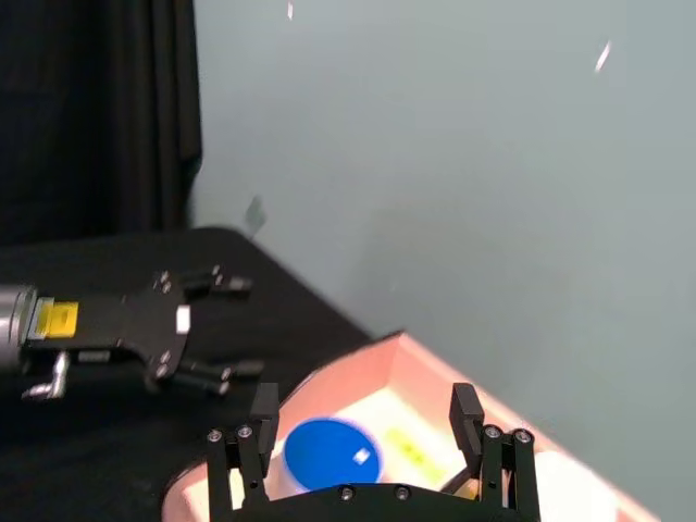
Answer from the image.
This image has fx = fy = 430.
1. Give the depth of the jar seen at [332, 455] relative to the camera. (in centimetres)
around 21.8cm
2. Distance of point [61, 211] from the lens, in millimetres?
around 845mm
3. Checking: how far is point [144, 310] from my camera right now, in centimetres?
around 30.3cm
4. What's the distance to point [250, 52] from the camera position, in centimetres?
around 69.6cm
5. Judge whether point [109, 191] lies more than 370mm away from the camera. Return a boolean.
true
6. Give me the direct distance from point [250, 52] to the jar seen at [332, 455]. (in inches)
around 26.2in
